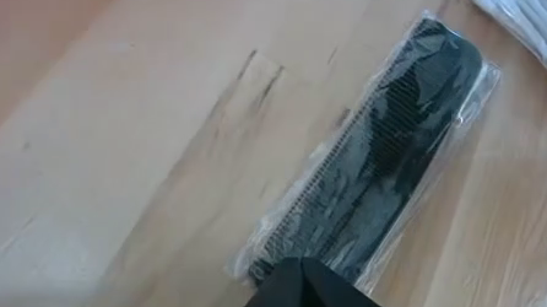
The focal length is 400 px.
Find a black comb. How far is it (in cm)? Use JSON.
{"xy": [345, 210], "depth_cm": 9.9}
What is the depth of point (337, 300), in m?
0.08
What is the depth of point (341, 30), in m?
0.11
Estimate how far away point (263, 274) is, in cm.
9.2
